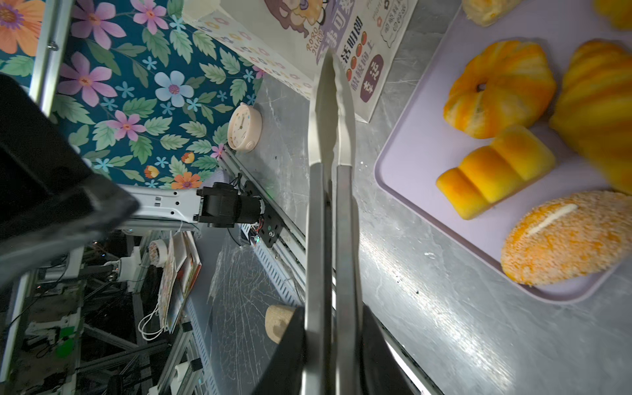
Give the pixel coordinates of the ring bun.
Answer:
[499,89]

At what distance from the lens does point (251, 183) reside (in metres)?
0.61

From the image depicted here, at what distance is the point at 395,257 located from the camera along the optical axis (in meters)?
0.34

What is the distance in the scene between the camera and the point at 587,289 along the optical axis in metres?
0.21

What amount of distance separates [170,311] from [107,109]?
24.62 inches

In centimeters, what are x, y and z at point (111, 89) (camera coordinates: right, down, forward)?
(-52.6, -22.7, 52.8)

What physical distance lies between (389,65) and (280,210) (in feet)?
1.17

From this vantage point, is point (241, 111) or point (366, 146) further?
point (241, 111)

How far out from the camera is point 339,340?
7.6cm

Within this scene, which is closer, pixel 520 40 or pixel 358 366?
pixel 358 366

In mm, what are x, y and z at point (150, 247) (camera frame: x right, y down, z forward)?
(-732, 213, 892)

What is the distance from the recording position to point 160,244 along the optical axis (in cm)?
85.6

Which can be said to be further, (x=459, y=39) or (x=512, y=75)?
(x=459, y=39)

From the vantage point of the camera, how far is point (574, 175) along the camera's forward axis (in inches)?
9.01

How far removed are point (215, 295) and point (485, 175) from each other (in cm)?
71.1

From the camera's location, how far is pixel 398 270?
33.1 centimetres

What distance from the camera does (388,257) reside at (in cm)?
34.3

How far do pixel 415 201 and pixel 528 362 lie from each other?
0.654 ft
